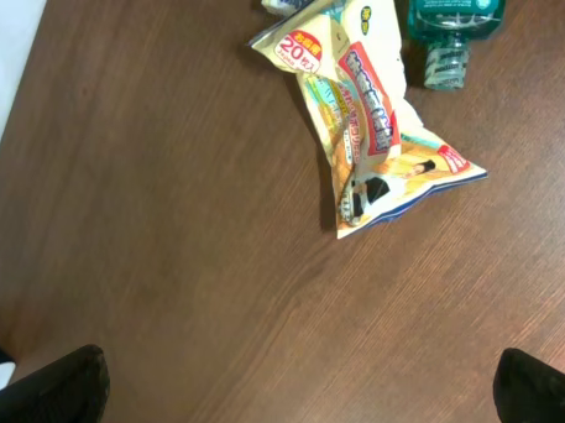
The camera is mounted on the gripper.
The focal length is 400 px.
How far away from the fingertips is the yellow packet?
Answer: The straight-line distance between the gripper tips and the yellow packet is 274 millimeters.
